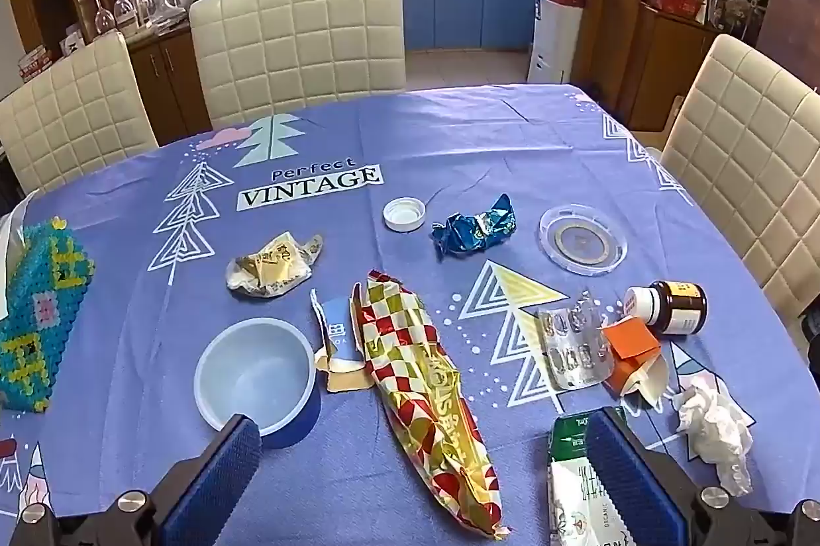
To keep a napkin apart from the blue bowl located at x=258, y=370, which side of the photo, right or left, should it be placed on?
right
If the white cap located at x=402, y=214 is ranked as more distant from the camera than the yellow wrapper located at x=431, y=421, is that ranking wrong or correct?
correct
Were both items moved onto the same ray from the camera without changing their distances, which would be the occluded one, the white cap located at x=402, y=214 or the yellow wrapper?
the white cap
